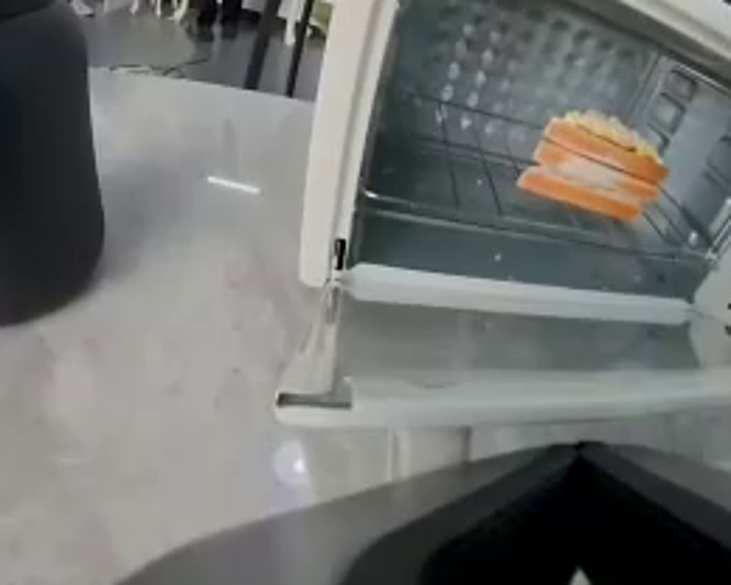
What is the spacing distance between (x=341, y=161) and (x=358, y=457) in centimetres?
15.8

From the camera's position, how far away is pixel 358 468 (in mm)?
233

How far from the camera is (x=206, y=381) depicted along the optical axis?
0.862ft

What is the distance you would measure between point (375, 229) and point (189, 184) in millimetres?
194

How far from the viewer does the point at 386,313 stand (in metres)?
0.32

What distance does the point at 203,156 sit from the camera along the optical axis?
44.4cm

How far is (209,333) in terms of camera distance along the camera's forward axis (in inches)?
11.37

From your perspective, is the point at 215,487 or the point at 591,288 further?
the point at 591,288

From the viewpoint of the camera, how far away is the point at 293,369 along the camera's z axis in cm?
27.4

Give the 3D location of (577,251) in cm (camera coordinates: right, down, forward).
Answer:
(17.4, -3.3, 32.5)

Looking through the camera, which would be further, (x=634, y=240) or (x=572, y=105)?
(x=634, y=240)

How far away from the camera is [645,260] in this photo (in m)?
0.32

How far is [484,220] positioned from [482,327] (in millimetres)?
83

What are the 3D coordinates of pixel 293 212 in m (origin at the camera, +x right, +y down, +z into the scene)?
(-0.065, -0.069, 0.397)

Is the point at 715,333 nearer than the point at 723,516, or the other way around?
the point at 723,516

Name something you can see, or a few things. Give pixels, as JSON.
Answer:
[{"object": "door", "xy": [597, 386]}]

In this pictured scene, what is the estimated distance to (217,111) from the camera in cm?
52.3

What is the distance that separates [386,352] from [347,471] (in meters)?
0.09
